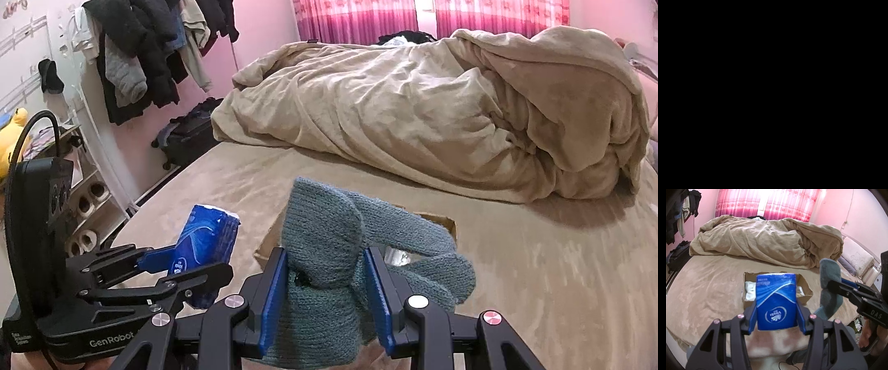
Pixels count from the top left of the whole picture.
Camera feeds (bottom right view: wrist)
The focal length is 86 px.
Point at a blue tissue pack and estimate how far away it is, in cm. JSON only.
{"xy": [775, 300], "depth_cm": 9.8}
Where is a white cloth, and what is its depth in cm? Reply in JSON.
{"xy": [750, 289], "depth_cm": 28.9}
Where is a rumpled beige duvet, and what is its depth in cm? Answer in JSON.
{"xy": [765, 240], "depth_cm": 45.3}
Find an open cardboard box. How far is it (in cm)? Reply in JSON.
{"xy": [806, 289], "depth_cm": 34.4}
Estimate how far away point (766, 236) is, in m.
0.458
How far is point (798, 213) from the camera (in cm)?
209.3
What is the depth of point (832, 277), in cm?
11.6
